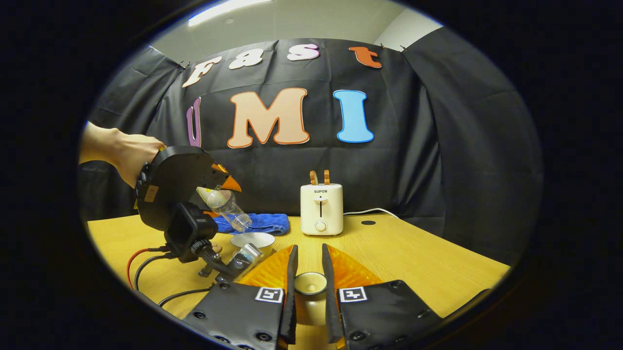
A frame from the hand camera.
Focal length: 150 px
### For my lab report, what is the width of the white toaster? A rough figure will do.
13cm.

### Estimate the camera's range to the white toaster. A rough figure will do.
44cm.

